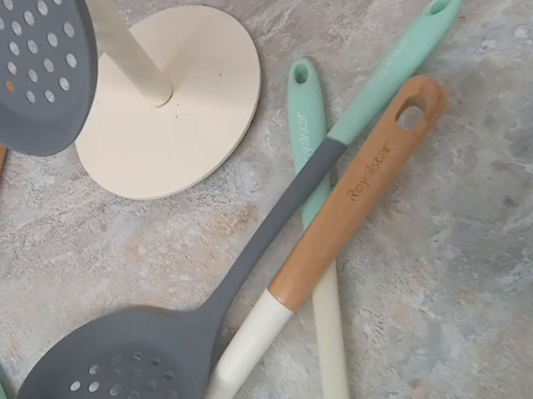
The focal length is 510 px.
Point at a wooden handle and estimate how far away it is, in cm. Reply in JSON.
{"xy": [393, 142], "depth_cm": 25.0}
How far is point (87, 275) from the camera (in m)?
0.343
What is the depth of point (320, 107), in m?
0.307
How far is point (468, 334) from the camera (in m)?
0.244
